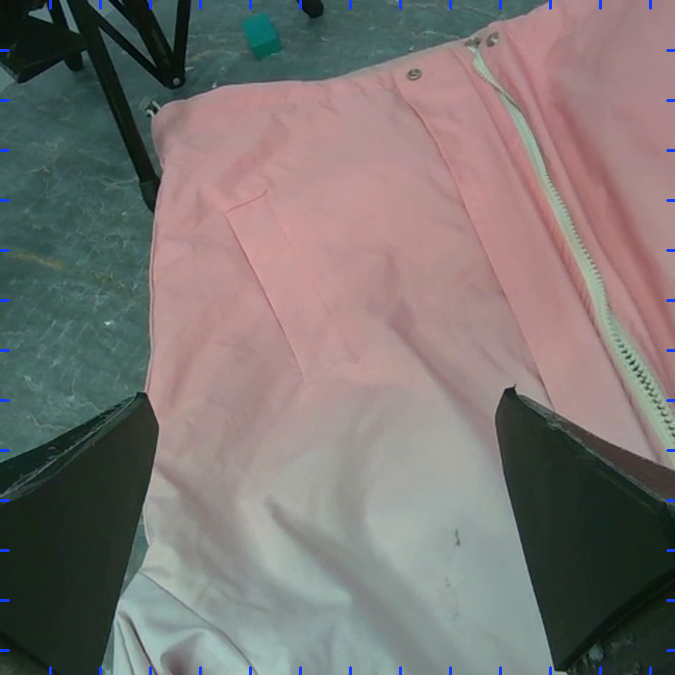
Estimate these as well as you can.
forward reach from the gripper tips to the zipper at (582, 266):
160 millimeters
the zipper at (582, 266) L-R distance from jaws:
140 millimeters right
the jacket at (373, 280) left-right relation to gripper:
right
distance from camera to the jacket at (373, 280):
377 millimeters
